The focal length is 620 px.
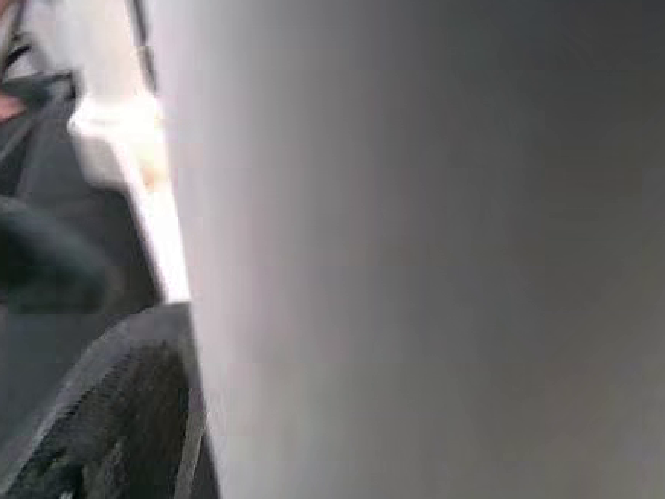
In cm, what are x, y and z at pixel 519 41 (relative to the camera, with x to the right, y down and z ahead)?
(1.3, -1.4, 4.1)

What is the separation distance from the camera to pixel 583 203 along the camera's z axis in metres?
0.045

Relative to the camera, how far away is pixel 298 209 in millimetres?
51

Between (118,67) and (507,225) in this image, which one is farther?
(118,67)

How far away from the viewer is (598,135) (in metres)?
0.043

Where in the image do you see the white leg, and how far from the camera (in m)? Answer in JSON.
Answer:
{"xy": [473, 226], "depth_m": 0.047}

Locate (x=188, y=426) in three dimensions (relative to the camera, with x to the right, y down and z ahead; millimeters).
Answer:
(-18, 22, 79)

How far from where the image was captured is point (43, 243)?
0.183 m

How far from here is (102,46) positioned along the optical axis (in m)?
0.396

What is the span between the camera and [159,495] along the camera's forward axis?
73 mm

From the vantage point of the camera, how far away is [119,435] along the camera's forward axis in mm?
67

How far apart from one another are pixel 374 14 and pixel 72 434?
0.050 metres

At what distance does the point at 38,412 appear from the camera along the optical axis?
67 mm

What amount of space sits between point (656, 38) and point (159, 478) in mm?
67

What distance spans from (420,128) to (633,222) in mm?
18

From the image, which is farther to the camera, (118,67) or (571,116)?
(118,67)
